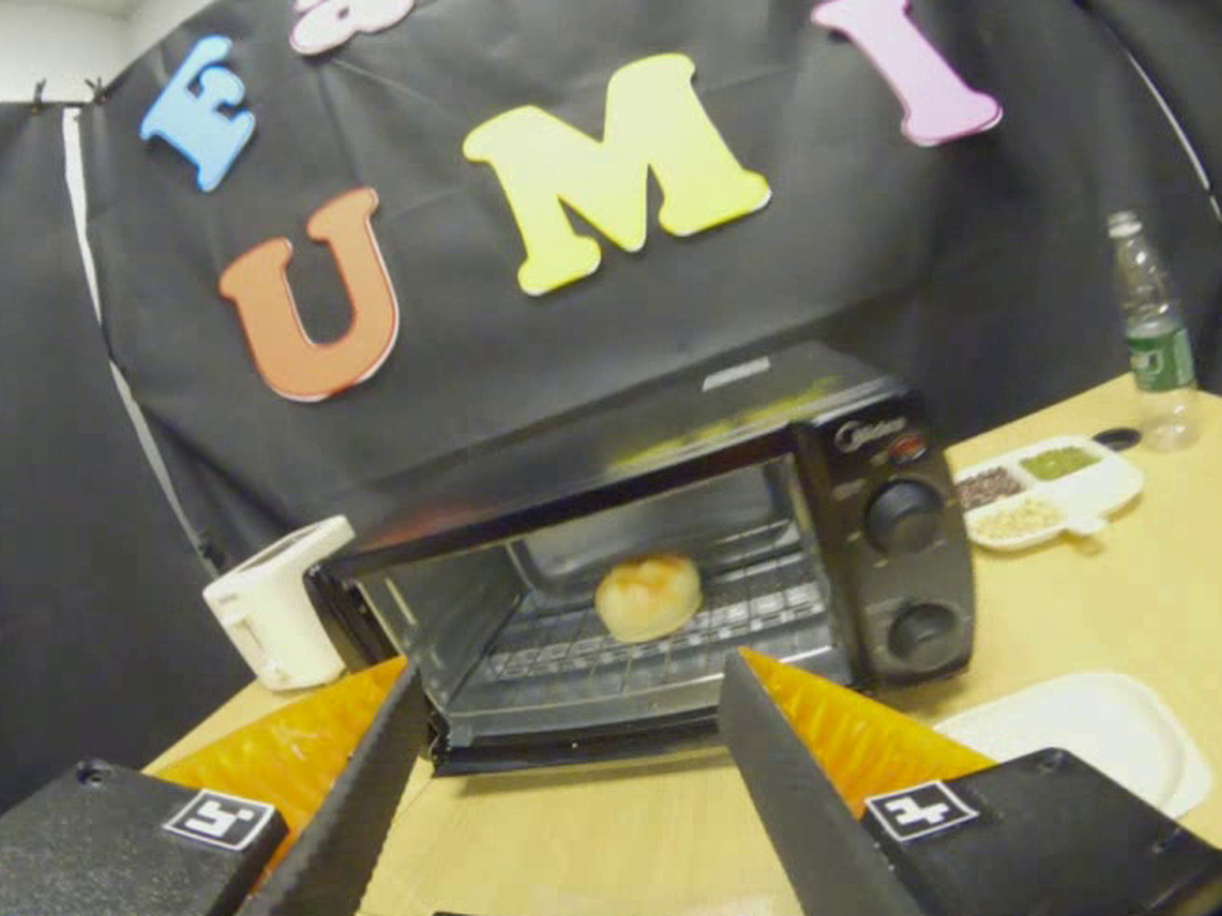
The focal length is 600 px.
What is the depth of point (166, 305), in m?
0.861
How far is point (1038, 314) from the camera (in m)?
0.582
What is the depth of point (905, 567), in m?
0.243
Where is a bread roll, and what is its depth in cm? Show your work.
Location: (648, 597)
Edges: (596, 609), (701, 589)
Apparent size = √((701 - 596)² + (609 - 589)²) = 107 px
True size ≈ 7.2 cm
Distance = focal length · true size / apparent size = 600 · 7.2 / 107 = 40.4 cm
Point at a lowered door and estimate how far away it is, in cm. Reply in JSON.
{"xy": [577, 732], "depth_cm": 31.2}
